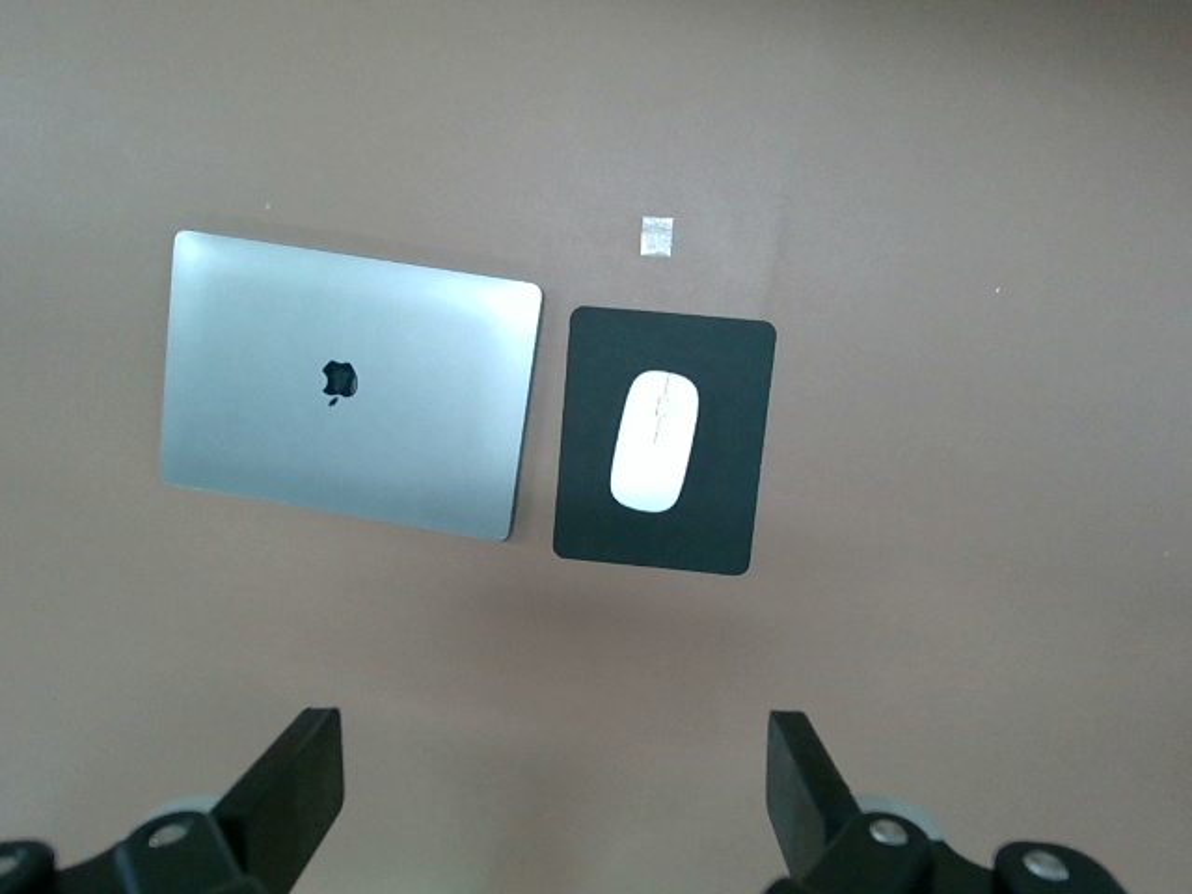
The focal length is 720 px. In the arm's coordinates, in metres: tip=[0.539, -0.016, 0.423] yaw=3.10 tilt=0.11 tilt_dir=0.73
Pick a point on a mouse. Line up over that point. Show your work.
Mouse: pixel (654, 442)
Going straight down, the gripper lands at: (632, 443)
Error right in the image ~ 0.018 m
Error up in the image ~ 0.001 m
Image right, in the arm's axes = (cos(yaw), sin(yaw)) = (cos(3.10), sin(3.10)) = (-0.999, 0.042)
Image up, in the arm's axes = (-sin(yaw), cos(yaw)) = (-0.042, -0.999)
Move = error right * image right + error up * image up = 0.018 * (-0.999, 0.042) + 0.001 * (-0.042, -0.999) = (-0.018, 0.000) m
Target = tip + move = (0.539, -0.016) + (-0.018, 0.000) = (0.521, -0.016) m
Distance to move = sqrt((-0.018)**2 + 0.000**2) = 0.018 m
Lined up to begin with (within 0.02 m)? 0.018 < 0.02, so yes
